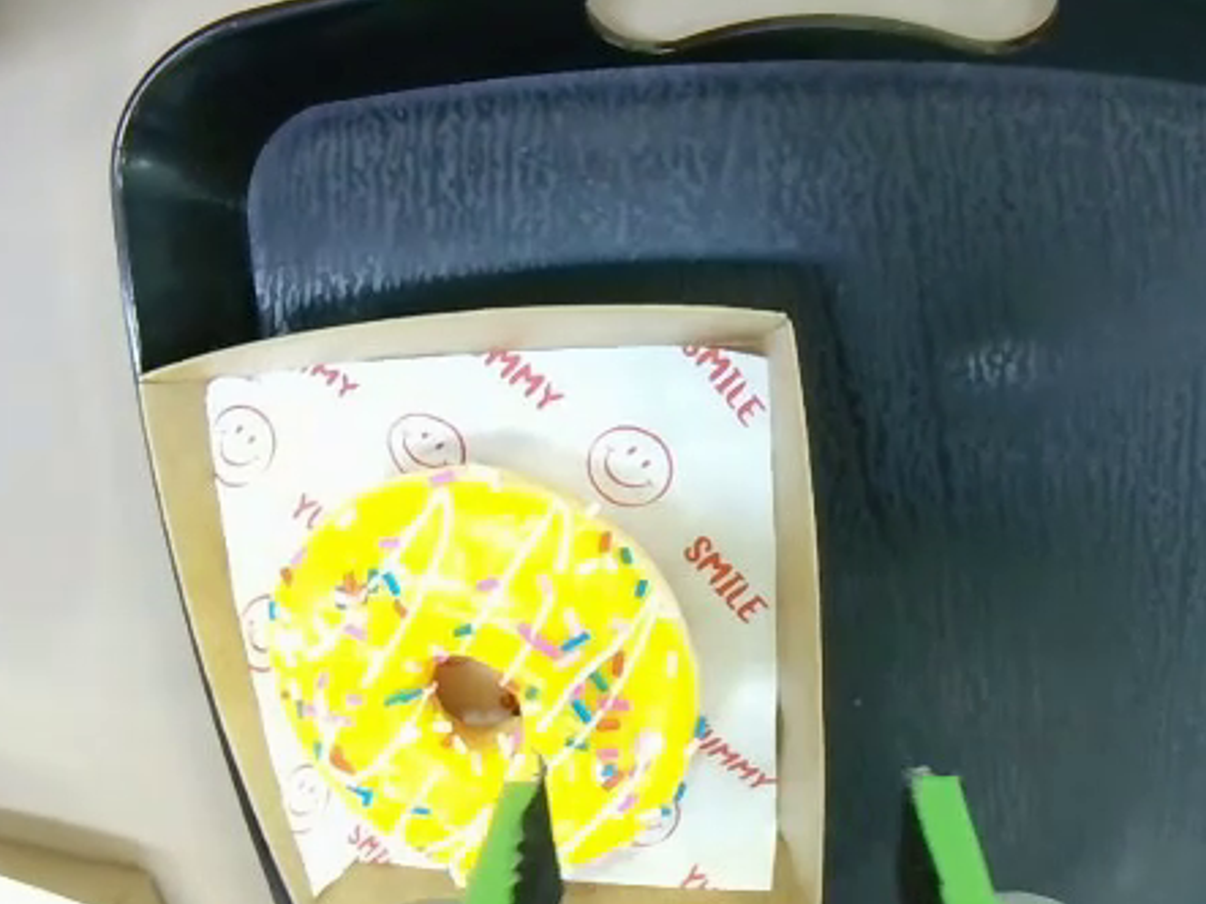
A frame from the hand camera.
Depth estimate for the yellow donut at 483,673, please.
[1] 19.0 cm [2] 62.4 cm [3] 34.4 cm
1
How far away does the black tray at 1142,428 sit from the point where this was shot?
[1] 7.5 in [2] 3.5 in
1
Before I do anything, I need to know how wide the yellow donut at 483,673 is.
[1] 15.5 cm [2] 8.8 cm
2
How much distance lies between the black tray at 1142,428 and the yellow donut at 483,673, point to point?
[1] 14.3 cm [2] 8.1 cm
1
